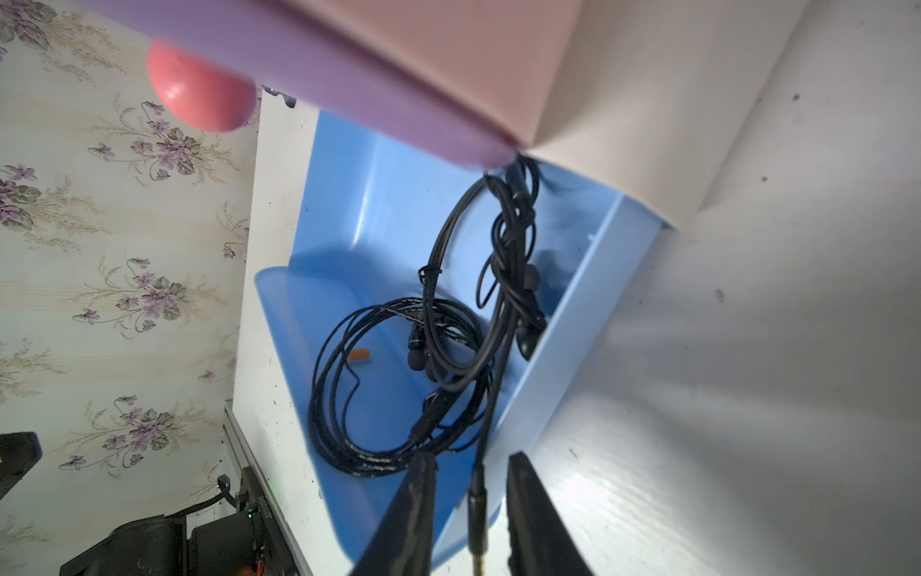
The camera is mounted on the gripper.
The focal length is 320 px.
> Tell me the sideways distance I'd have to cover to line up with the black earphones @ 511,235. Report lengths in centimeters.
Right by 1.6 cm
> fingertips to the black earphones @ 511,235, forward component along the approach axis only?
A) 3.2 cm
B) 2.2 cm
C) 6.4 cm
D) 4.5 cm
D
> on the wrist cam picture how far up or down is the black earphones @ 511,235 from where the fingers aim
A) down by 5.3 cm
B) up by 5.3 cm
B
